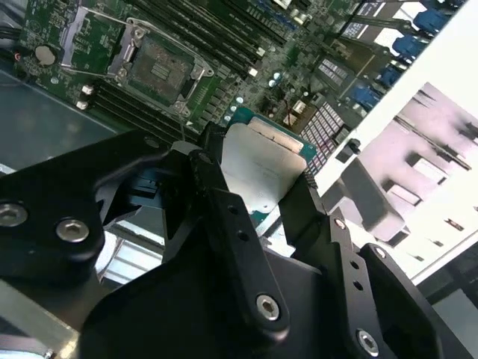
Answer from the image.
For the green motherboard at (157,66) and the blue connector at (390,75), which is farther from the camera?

The green motherboard, by depth.

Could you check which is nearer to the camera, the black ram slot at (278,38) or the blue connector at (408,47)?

The blue connector sits closer.

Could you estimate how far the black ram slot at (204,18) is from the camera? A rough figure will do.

It's 30 centimetres away.

